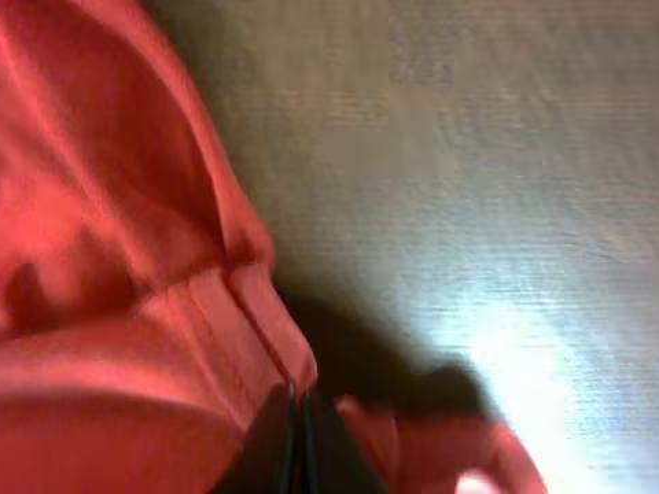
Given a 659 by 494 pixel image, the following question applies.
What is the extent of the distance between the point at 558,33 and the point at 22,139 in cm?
13.5

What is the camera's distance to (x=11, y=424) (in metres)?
0.128

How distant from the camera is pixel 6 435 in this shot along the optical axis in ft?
0.422

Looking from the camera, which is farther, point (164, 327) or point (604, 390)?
point (604, 390)

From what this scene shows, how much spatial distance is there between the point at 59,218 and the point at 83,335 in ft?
0.110

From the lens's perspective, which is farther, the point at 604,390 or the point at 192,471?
the point at 604,390

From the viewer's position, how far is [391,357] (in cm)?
14.0

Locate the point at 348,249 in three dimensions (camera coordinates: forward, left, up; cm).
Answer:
(12.6, -0.5, -0.1)

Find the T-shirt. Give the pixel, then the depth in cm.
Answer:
(67, 206), 11.3 cm

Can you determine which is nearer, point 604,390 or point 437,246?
point 437,246

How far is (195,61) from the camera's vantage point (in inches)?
4.20

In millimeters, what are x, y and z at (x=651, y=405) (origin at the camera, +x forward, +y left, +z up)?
(151, -104, -51)

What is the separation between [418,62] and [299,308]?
73 mm

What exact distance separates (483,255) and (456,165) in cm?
2.8

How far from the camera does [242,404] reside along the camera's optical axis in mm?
115

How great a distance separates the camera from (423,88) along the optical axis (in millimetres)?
113

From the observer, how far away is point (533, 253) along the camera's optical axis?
0.426 ft

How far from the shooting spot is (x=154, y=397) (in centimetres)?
12.4
